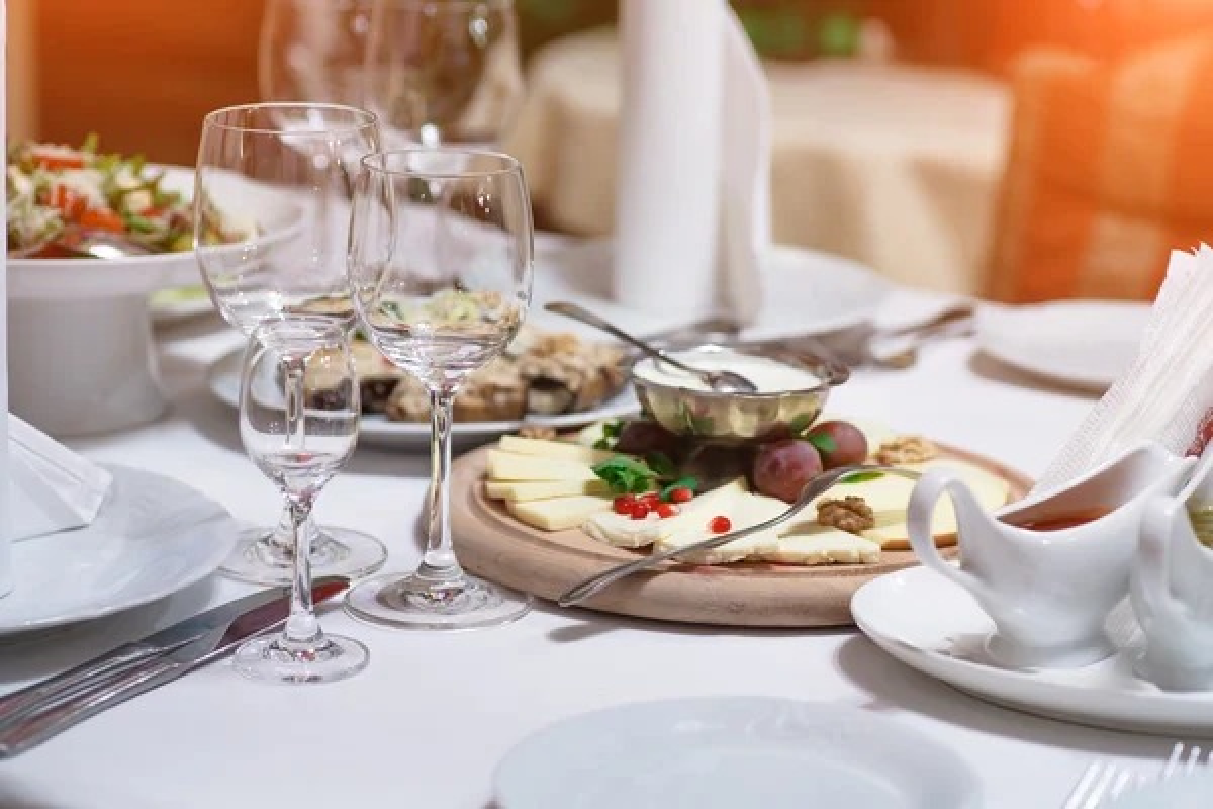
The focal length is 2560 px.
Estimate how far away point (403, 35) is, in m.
1.66
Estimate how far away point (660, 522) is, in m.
1.19
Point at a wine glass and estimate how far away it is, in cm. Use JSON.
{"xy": [439, 334], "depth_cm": 111.2}
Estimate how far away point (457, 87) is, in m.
1.68
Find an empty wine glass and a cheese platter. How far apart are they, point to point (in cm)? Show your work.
Empty wine glass: at (284, 265), depth ~ 112.3 cm
Cheese platter: at (641, 514), depth ~ 120.2 cm
Gap in the image plane ~ 19.4 cm
Depth gap = 120.2 - 112.3 = 7.9 cm
Total distance = sqrt(gap in the image plane**2 + depth gap**2) = sqrt(19.4**2 + 7.9**2) = 20.9 cm
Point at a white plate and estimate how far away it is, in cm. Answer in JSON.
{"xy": [419, 431], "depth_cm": 135.8}
